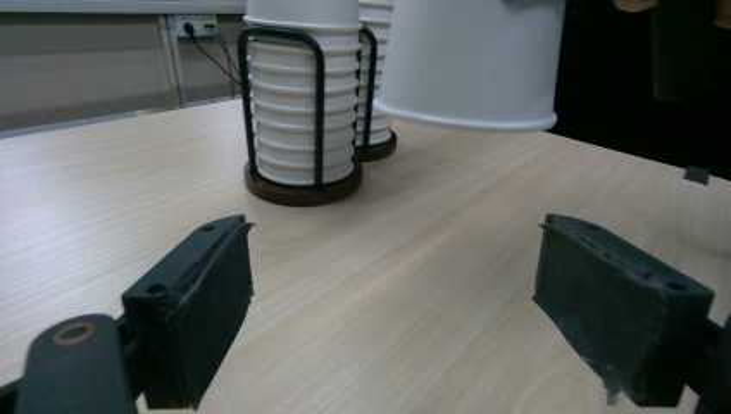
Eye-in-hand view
- straight-line distance pixel (343, 325) to the held cup at (469, 59): 5.7 inches.
- pixel (392, 194) to the held cup at (469, 59) depth separation: 7.1 inches.
- estimated depth of pixel (343, 325): 8.0 inches.
- pixel (23, 147) or pixel (500, 37) in front: Pixel (500, 37).
- 3D dist pixel (319, 183) to pixel (392, 194): 2.7 inches.
- more remote of pixel (69, 161) and pixel (319, 183): Pixel (69, 161).
- pixel (612, 199) distance to camera: 13.4 inches.
